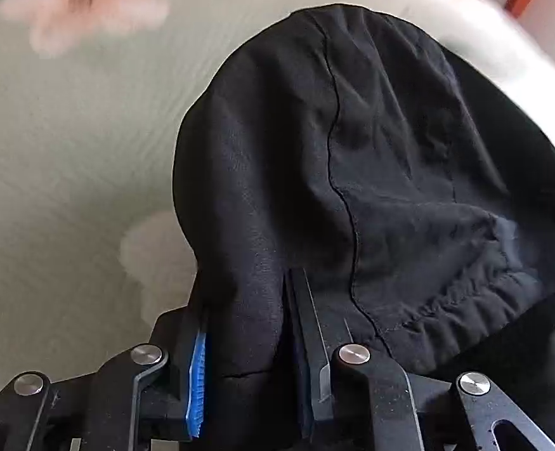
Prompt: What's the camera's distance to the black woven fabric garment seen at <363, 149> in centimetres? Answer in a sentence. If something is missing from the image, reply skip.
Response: From the lens, the black woven fabric garment seen at <363, 149> is about 15.1 cm away.

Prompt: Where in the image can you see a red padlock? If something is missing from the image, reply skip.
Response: skip

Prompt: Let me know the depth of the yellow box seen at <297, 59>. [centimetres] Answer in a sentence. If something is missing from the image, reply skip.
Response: skip

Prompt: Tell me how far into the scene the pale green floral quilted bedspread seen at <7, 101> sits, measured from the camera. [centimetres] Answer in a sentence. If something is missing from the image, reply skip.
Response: Relative to the camera, the pale green floral quilted bedspread seen at <7, 101> sits at a depth of 24.5 cm.

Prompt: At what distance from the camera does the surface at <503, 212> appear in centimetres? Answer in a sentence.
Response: From the lens, the surface at <503, 212> is about 20.1 cm away.

